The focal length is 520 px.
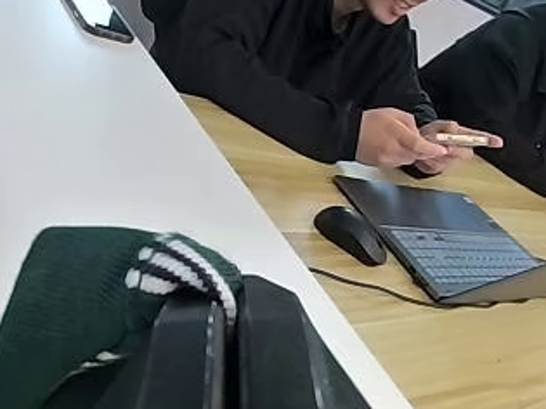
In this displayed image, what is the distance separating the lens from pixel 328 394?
6.5 centimetres

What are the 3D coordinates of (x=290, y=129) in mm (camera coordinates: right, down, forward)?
(26, -119, 879)

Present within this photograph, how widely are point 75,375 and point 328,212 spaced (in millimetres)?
612

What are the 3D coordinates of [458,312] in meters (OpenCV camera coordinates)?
(0.231, 0.137, 0.675)

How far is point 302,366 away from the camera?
0.221ft

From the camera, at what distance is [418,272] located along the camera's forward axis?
703 mm

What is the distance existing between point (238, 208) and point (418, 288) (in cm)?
25.6

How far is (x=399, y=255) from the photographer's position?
73.0cm

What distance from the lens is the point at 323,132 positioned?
882 mm

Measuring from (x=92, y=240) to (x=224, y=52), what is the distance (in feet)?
2.774

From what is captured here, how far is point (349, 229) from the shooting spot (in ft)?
2.202

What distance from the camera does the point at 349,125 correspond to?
0.897 meters

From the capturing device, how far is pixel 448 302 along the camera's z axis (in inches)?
26.59

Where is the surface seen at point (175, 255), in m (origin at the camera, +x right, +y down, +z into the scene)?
(-0.016, 0.008, 0.085)

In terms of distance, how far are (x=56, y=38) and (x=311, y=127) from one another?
40.2cm

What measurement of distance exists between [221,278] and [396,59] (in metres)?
1.114

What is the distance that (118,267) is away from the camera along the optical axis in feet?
0.288
